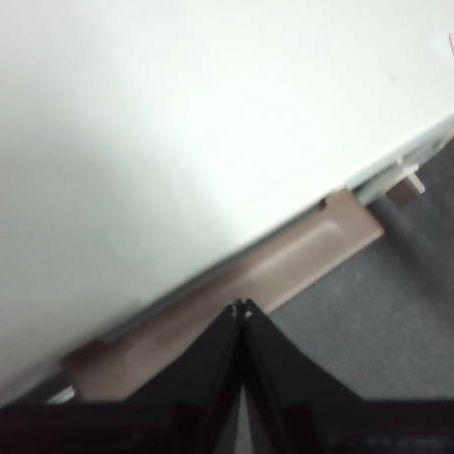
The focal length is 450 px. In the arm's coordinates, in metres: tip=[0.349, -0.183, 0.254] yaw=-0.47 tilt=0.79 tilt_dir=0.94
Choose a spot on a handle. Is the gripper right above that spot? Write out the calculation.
Handle: pixel (313, 258)
Going straight down, the gripper lands at: (228, 352)
Offset right in the image ≈ 0.035 m
Offset up in the image ≈ 0.039 m
Image right, in the arm's axes = (cos(yaw), sin(yaw)) = (cos(-0.47), sin(-0.47)) = (0.892, -0.453)
Image up, in the arm's axes = (-sin(yaw), cos(yaw)) = (0.453, 0.892)
Move = offset right × image right + offset up × image up = 0.035 × (0.892, -0.453) + 0.039 × (0.453, 0.892) = (0.049, 0.019) m
Target = tip + move = (0.349, -0.183) + (0.049, 0.019) = (0.398, -0.164) m
Distance to move = √(0.049² + 0.019²) = 0.053 m
Lined up (within 0.02 m)? 0.053 ≥ 0.02, so no
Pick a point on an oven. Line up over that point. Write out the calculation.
Oven: pixel (164, 132)
Going straight down, the gripper lands at: (228, 352)
Offset right in the image ≈ -0.028 m
Offset up in the image ≈ 0.083 m
Image right, in the arm's axes = (cos(yaw), sin(yaw)) = (cos(-0.47), sin(-0.47)) = (0.892, -0.453)
Image up, in the arm's axes = (-sin(yaw), cos(yaw)) = (0.453, 0.892)
Move = offset right × image right + offset up × image up = -0.028 × (0.892, -0.453) + 0.083 × (0.453, 0.892) = (0.013, 0.087) m
Target = tip + move = (0.349, -0.183) + (0.013, 0.087) = (0.362, -0.096) m
Distance to move = √(0.013² + 0.087²) = 0.088 m
Lined up before moving (within 0.02 m)? 0.088 ≥ 0.02, so no
